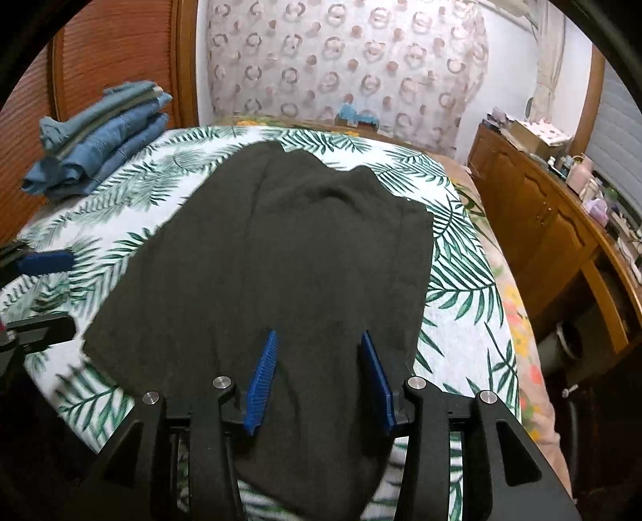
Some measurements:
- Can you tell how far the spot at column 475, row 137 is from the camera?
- Somewhere near 151.8 cm.
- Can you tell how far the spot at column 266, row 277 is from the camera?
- Somewhere near 15.9 cm.
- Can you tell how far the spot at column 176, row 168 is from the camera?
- Somewhere near 26.1 cm.
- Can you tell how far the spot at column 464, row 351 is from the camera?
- Somewhere near 13.7 cm.
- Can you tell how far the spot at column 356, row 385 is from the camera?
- Somewhere near 12.0 cm.
